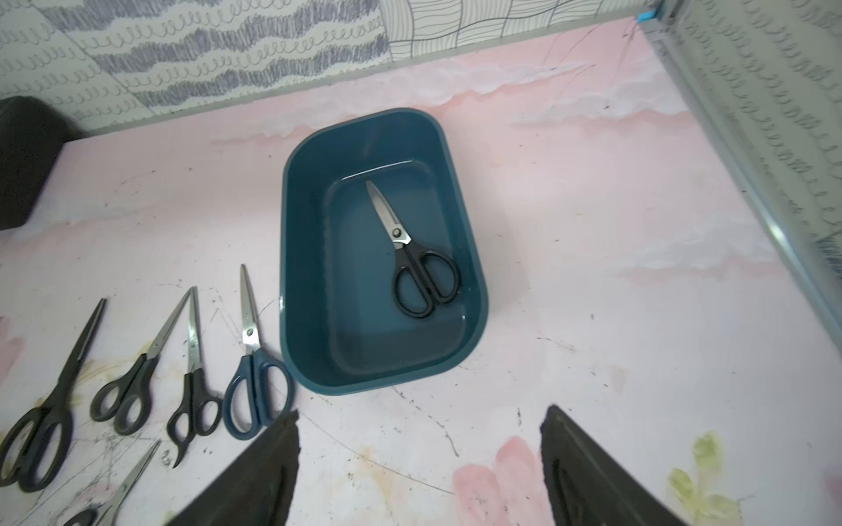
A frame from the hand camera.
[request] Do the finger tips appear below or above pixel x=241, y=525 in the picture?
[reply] In the picture, the finger tips are above pixel x=241, y=525.
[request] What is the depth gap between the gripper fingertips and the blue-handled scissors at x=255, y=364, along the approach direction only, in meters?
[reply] Still 0.149 m.
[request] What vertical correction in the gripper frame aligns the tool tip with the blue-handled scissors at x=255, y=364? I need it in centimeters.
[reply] Move the gripper 12.6 cm down.
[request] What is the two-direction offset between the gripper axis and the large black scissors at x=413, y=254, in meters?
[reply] It's 0.006 m left and 0.043 m down in the gripper's frame.
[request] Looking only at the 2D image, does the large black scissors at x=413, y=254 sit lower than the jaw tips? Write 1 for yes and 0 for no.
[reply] 0.
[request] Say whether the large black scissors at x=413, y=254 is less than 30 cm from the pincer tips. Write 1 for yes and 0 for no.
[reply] 1
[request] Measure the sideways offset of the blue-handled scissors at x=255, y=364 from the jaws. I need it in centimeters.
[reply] It's 15.8 cm left.
